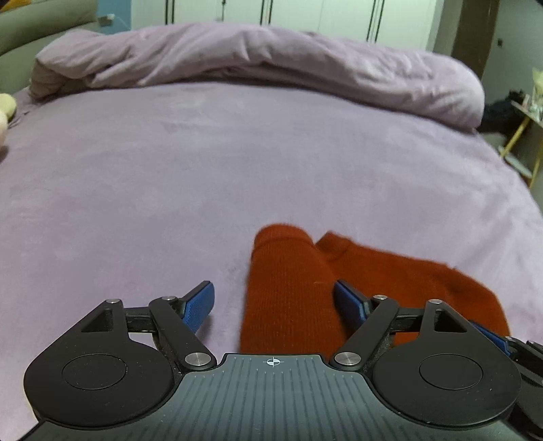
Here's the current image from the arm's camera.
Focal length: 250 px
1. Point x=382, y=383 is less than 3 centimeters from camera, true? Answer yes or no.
no
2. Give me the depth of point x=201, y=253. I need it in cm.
21.8 centimeters
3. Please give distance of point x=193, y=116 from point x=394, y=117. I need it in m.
0.466 meters
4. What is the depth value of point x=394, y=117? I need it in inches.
21.0 inches
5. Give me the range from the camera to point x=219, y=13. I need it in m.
1.404 meters
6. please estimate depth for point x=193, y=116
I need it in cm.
42.2 centimeters
